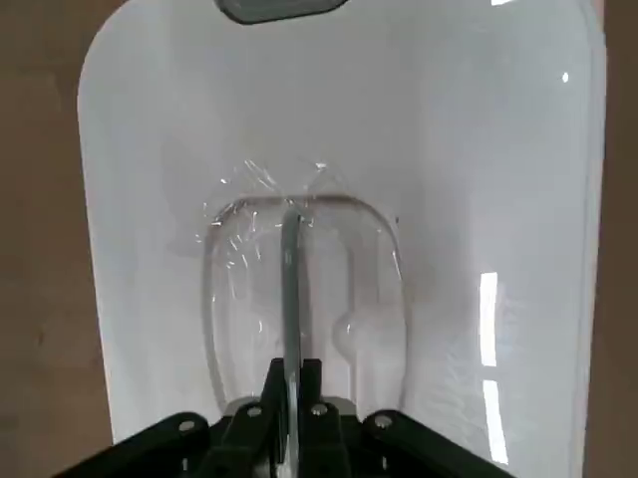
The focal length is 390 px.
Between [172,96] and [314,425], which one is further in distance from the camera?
[172,96]

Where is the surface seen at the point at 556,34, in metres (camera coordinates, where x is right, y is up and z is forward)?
(0.095, 0.083, 0.155)

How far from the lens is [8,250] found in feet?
1.203

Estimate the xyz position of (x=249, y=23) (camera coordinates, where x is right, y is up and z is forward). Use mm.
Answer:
(-33, 103, 181)

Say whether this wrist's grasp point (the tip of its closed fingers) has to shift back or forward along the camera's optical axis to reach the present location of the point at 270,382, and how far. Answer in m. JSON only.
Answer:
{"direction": "back", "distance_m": 0.026}

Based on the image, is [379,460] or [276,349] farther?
[276,349]

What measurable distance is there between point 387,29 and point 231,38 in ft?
0.242

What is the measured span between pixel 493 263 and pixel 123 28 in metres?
0.215

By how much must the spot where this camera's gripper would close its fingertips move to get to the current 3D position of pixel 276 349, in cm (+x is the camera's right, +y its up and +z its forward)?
(-1.4, -0.1, 4.3)

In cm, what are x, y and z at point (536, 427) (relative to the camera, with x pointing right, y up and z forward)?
(10.1, -8.7, 17.8)

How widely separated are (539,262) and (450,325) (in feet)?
0.161

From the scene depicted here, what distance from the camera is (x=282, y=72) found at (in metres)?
0.184

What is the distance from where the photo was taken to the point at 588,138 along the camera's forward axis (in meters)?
0.158

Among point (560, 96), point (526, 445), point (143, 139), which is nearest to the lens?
point (560, 96)

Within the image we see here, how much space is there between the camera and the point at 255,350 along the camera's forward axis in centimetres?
20.3

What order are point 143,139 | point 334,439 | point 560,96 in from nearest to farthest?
point 334,439 < point 560,96 < point 143,139

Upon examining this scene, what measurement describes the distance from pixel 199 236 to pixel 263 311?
53 mm

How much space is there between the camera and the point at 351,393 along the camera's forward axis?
0.195m

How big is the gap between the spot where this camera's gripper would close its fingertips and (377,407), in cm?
6.1

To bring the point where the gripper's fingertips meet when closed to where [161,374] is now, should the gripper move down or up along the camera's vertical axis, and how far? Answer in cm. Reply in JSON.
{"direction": "down", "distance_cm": 2.3}

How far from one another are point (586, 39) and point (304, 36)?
0.117 metres

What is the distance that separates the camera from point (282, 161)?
7.55 inches

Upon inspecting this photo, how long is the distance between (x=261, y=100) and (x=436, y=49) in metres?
0.084

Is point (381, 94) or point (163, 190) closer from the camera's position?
point (381, 94)

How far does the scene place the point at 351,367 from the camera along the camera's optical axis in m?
0.194

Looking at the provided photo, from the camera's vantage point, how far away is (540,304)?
0.172 m

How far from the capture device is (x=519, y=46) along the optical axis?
15.9cm
